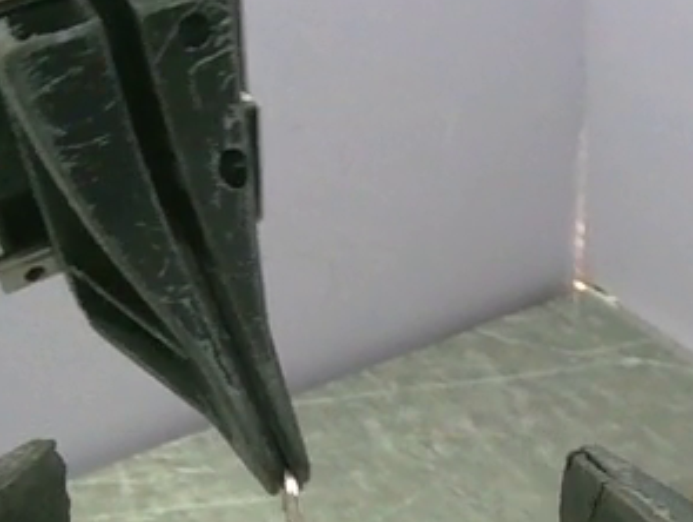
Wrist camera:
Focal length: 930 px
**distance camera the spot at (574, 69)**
94.4 centimeters

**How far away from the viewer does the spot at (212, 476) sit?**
79.9 centimeters

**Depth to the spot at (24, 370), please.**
80.0 centimeters

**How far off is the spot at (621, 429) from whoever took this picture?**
80.7 centimeters

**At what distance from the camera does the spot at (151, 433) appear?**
88.2 centimeters

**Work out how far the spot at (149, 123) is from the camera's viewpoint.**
20.8 centimeters

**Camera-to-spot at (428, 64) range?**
86.5 centimeters

